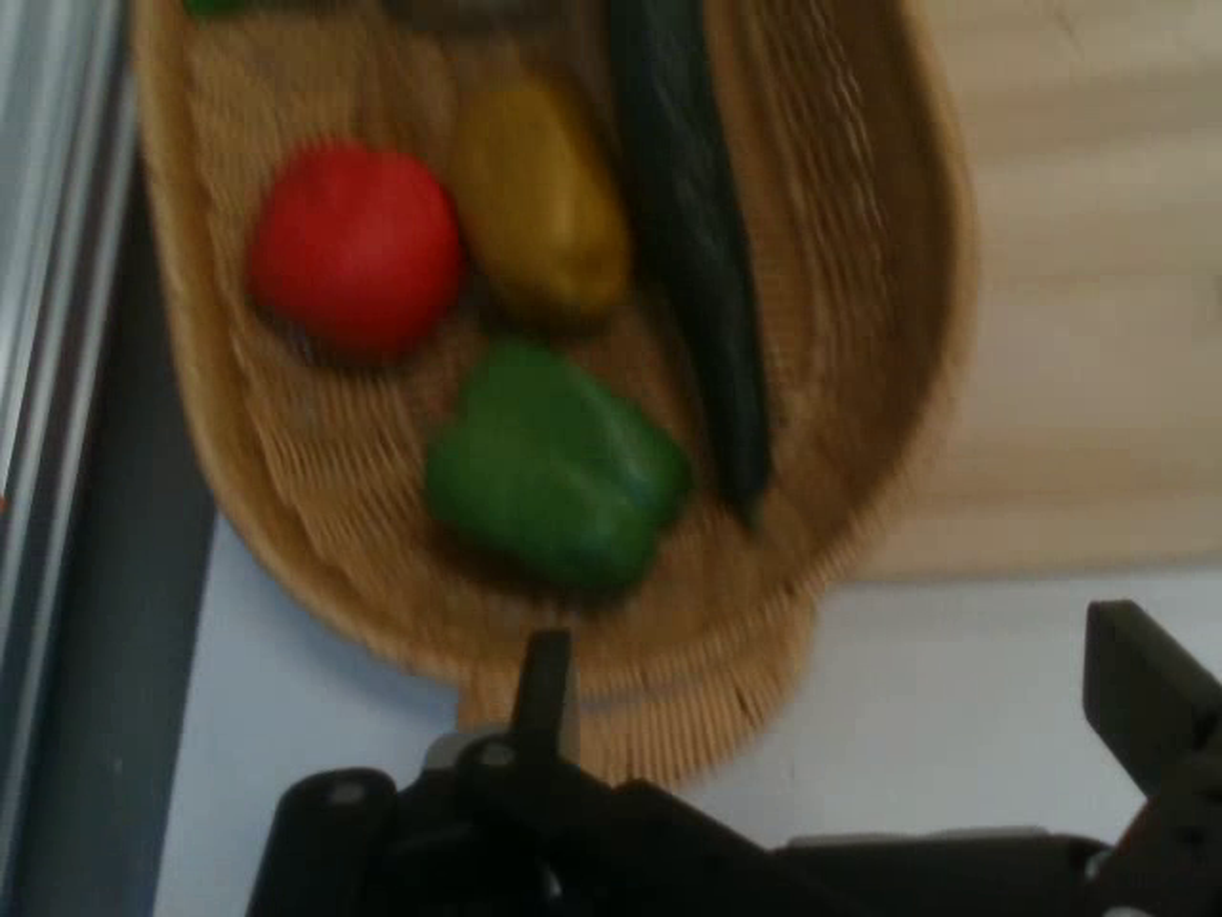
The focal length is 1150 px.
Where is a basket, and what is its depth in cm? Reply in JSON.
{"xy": [382, 610], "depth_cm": 40.3}
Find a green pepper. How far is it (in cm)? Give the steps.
Pixel: (554, 478)
Endpoints: (455, 414), (661, 537)
Apparent size = sqrt((661 - 455)^2 + (537 - 414)^2) = 240 px
Actual size ≈ 8.2 cm
Distance from the camera = focal length * actual size / apparent size = 1150 * 8.2 / 240 = 39.3 cm
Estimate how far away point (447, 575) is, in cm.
41.7
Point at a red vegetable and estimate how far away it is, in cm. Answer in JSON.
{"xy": [356, 243], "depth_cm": 39.5}
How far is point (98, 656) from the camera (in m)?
0.475
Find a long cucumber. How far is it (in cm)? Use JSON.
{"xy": [697, 247], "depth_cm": 38.5}
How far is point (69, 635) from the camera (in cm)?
47.9
